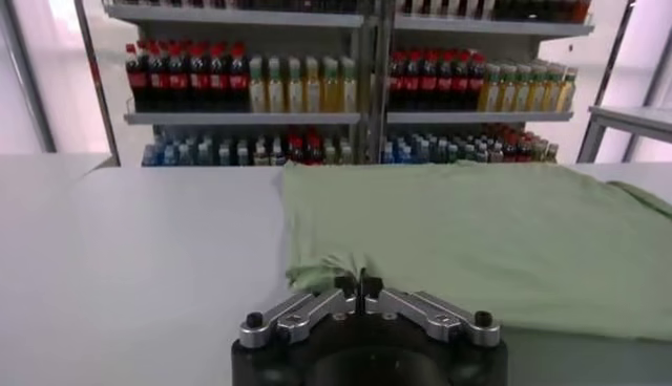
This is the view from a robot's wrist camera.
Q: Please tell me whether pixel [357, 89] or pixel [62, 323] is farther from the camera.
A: pixel [357, 89]
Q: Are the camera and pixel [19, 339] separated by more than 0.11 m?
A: yes
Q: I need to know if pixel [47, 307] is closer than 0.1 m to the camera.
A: no
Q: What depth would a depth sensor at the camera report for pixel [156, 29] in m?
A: 1.46 m
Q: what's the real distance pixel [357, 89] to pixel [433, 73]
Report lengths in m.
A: 0.32 m
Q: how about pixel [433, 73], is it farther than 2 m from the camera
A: no
